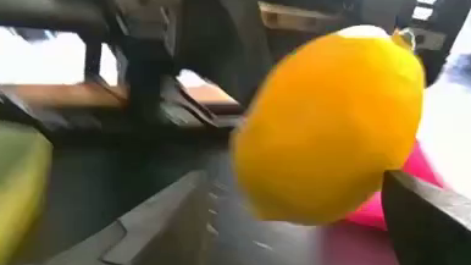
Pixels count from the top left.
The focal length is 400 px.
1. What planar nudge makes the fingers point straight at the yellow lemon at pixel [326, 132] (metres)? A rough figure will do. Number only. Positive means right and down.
[+0.01, -0.01]
